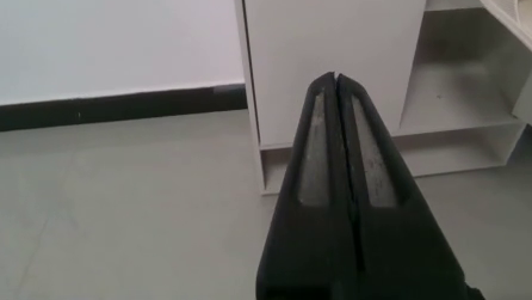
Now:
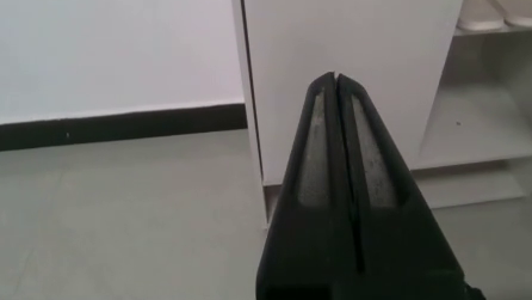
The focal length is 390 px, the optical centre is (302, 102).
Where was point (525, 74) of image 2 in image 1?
[497, 51]
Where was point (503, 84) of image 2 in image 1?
[479, 62]
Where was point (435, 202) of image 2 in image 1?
[419, 170]
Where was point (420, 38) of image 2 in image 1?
[395, 8]
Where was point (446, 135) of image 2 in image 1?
[426, 106]
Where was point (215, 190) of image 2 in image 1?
[216, 162]
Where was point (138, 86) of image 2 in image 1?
[145, 68]
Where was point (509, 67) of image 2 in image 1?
[484, 46]
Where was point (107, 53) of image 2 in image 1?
[117, 36]
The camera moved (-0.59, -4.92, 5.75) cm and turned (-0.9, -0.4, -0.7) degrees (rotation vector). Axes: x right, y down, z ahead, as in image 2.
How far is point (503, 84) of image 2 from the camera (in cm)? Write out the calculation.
Same point in image 1: (479, 62)
Lens distortion: small
Corrected for the turn = (479, 62) rotated by (0.9, 0.4, 0.7) degrees = (483, 58)
Parallax in y = 58 - 84 = -26 px
Pixels from centre = 58 - 102 = -44 px
Depth = (focal length * move down - pixels from centre * move ahead) / parallax = (390 * (-4.92) - (-44) * 5.75) / (-26) = (-1918.8 - (-253)) / (-26) = -1665.8 / (-26) = 64.1 cm
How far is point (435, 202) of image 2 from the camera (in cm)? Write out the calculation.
Same point in image 1: (419, 170)
Lens distortion: small
Corrected for the turn = (419, 170) rotated by (0.9, 0.4, 0.7) degrees = (421, 165)
Parallax in y = 165 - 202 = -37 px
Pixels from centre = 165 - 102 = 63 px
Depth = (focal length * move down - pixels from centre * move ahead) / parallax = (390 * (-4.92) - 63 * 5.75) / (-37) = (-1918.8 - 362.25) / (-37) = -2281.05 / (-37) = 61.7 cm
